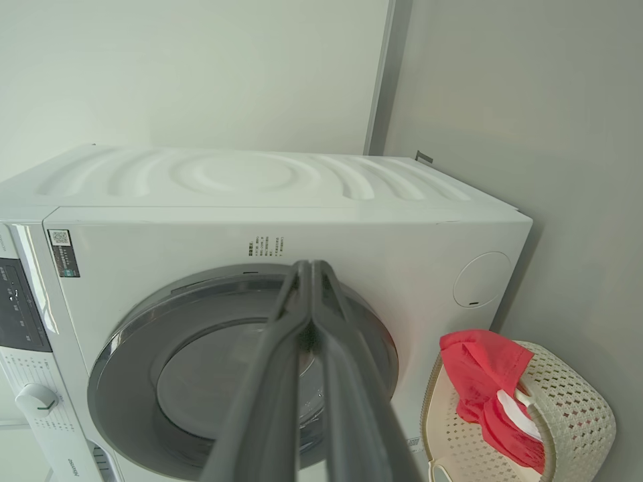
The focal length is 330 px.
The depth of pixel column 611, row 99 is 16 in.
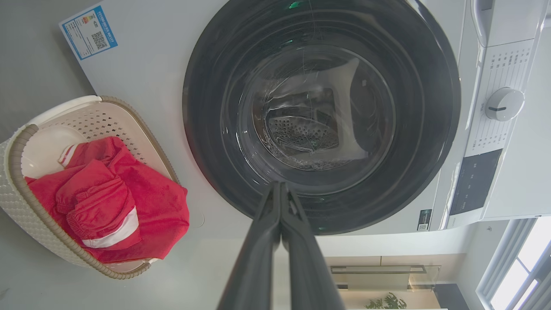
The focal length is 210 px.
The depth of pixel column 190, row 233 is 20 in.
